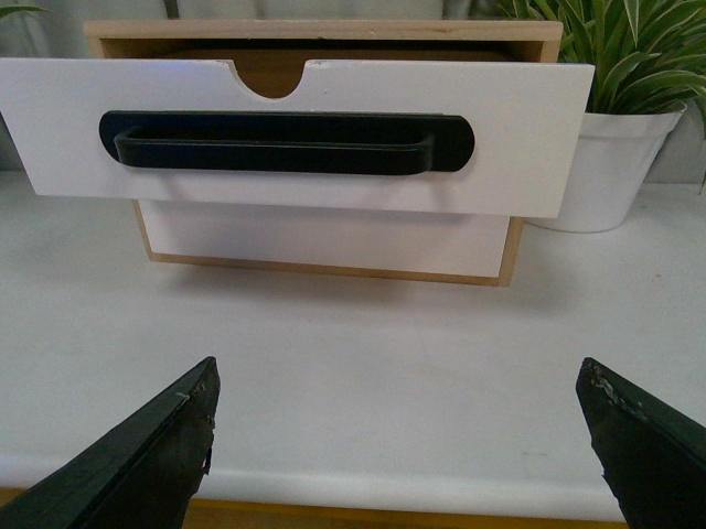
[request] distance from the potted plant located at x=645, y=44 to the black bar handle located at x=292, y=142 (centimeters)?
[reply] 37.6 centimeters
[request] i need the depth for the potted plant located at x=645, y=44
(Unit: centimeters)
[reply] 40.0 centimeters
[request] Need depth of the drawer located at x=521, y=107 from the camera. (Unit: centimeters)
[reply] 22.0 centimeters
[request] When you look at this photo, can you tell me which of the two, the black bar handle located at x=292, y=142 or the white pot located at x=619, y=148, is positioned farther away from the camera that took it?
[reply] the white pot
